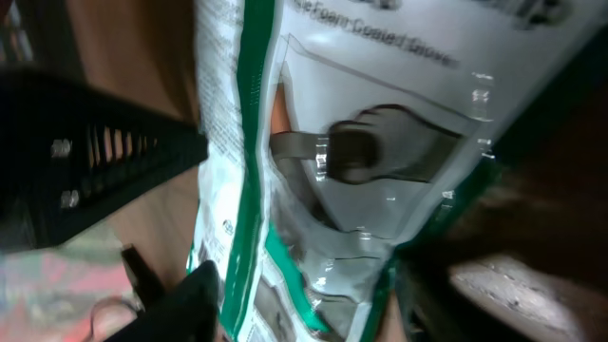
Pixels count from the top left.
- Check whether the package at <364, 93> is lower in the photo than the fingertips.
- No.
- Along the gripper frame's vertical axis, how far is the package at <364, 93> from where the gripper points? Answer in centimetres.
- Just 5.5 cm up.
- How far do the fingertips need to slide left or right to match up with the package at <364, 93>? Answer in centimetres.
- Estimate: 1.8 cm to the right.
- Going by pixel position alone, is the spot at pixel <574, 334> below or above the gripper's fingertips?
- In the shot, the spot at pixel <574, 334> is below the gripper's fingertips.
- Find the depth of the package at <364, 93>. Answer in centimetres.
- The depth is 8.6 cm.
